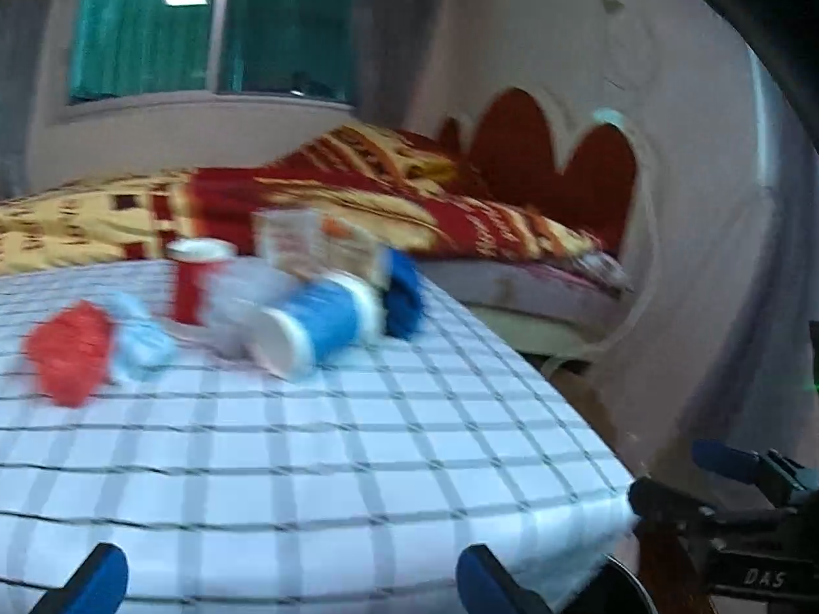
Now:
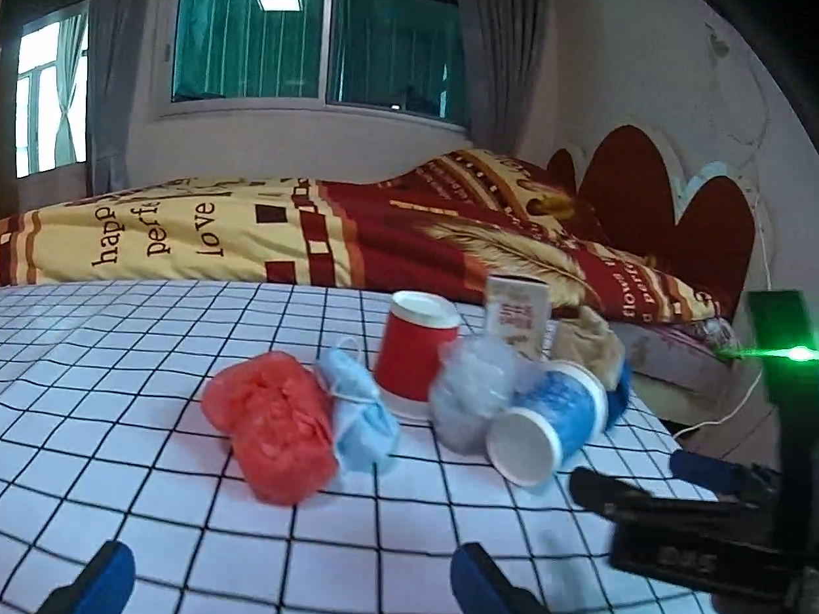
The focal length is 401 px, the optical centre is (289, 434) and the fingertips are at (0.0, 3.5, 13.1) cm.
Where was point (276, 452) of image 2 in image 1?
[62, 367]
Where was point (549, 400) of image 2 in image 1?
[300, 299]
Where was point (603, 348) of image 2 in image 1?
[369, 255]
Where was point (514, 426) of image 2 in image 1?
[265, 326]
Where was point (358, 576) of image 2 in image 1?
[105, 445]
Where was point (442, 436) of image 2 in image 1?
[218, 350]
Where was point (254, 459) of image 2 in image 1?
[48, 375]
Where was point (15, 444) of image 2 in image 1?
out of view
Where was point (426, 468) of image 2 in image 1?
[193, 372]
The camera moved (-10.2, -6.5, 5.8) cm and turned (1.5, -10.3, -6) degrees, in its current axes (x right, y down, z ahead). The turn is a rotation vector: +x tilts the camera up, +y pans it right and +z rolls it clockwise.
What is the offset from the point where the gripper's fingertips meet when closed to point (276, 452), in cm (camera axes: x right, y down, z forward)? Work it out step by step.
Same point in image 1: (62, 367)
Lens distortion: too large to triangulate
Depth: about 20.4 cm
Right of the camera = (x - centre x) * depth / focal length = (276 - 289) * 20.4 / 401 = -0.7 cm
Down from the camera = (y - centre y) * depth / focal length = (452 - 434) * 20.4 / 401 = 0.9 cm
From the fingertips = (right, down, depth) - fingertips = (-0.7, 0.9, 20.4) - (0.0, 3.5, 13.1) = (-0.7, -2.6, 7.3) cm
Between the fingers? no
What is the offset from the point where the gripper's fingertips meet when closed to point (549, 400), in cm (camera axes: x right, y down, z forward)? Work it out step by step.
Same point in image 1: (300, 299)
Lens distortion: too large to triangulate
Depth: about 21.5 cm
Right of the camera: about 16.5 cm
Down from the camera: about -2.2 cm
From the fingertips = (right, down, depth) - fingertips = (16.5, -2.2, 21.5) - (0.0, 3.5, 13.1) = (16.5, -5.7, 8.4) cm
Between the fingers? no
